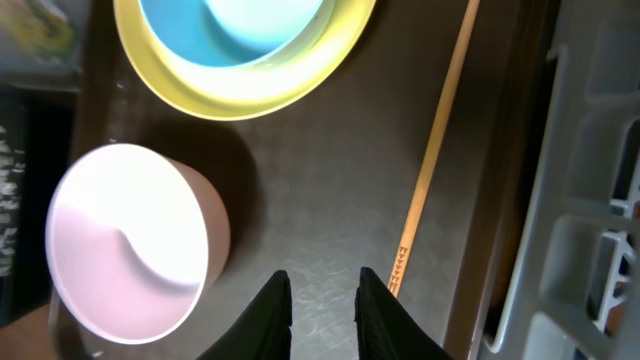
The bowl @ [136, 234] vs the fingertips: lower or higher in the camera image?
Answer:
higher
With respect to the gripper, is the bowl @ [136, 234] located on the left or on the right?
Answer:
left
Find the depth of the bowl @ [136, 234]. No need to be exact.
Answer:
0.24 meters
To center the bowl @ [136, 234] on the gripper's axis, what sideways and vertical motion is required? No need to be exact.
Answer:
left by 0.14 meters and down by 0.07 meters
